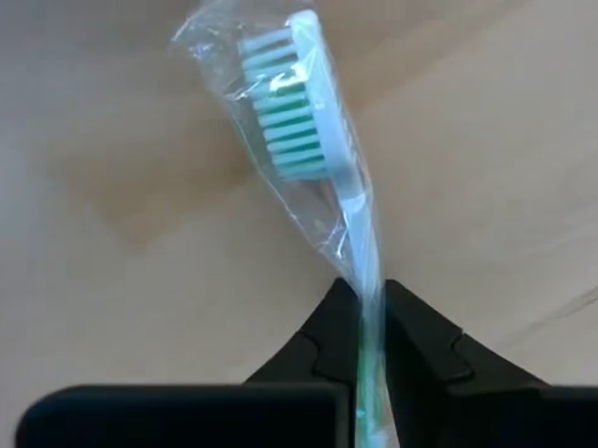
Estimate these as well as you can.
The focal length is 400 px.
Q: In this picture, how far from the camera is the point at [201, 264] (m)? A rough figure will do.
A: 0.10 metres
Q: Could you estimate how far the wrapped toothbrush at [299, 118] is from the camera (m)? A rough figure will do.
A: 0.09 metres
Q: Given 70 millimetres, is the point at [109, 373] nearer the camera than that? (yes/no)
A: No
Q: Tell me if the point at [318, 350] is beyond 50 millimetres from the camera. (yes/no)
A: Yes
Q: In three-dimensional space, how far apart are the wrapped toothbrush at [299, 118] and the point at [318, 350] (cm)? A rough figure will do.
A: 5 centimetres
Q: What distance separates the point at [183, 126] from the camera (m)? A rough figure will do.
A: 0.09 metres
